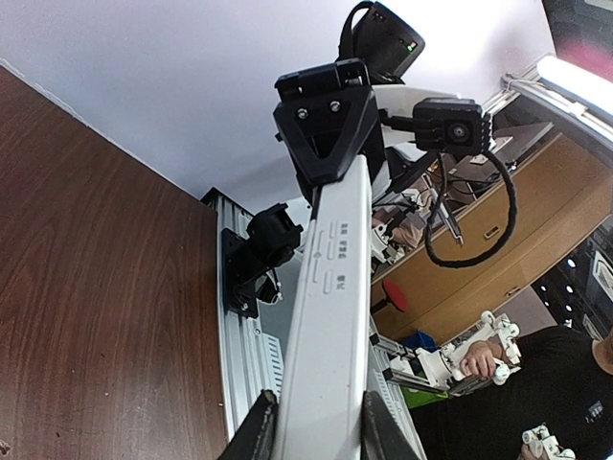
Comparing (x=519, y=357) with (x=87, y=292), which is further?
(x=519, y=357)

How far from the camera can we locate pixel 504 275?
2487 millimetres

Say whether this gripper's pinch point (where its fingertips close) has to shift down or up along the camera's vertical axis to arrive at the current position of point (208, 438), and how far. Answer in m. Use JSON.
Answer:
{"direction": "down", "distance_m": 0.182}

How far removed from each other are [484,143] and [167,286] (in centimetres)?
42.5

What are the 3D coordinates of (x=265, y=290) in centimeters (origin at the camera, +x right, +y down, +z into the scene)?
(-9.5, 10.0, 61.2)

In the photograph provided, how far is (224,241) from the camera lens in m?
0.61

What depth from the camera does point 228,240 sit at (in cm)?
61.6

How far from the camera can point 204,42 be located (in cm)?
48.8

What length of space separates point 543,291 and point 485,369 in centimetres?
477.2

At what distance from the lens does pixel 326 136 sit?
0.649 ft

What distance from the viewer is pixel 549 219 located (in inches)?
89.66

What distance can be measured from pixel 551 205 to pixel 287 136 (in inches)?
117.89

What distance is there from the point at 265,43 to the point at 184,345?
52.4 cm

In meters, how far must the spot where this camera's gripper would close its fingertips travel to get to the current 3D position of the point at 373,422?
0.03

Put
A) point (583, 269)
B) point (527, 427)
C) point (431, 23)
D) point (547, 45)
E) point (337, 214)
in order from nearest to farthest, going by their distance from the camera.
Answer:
point (337, 214), point (431, 23), point (547, 45), point (527, 427), point (583, 269)

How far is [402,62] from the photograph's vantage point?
247 millimetres

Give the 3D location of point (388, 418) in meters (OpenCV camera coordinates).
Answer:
(0.019, 0.047, 0.074)

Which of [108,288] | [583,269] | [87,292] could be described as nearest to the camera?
[87,292]

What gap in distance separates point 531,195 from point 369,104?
3011 millimetres

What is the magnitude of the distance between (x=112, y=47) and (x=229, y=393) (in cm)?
61.6

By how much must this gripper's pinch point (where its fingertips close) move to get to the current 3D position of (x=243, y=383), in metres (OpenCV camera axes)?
(-0.104, 0.154, 0.331)

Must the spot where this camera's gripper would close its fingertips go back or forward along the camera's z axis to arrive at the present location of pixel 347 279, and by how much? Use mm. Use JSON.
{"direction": "forward", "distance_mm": 18}

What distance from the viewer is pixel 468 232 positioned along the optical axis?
107.21 inches

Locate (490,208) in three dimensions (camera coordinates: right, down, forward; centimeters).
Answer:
(163.1, -28.5, 268.2)

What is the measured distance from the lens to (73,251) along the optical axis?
0.32m

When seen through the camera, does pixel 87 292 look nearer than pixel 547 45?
Yes

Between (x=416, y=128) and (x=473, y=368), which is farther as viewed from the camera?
(x=473, y=368)
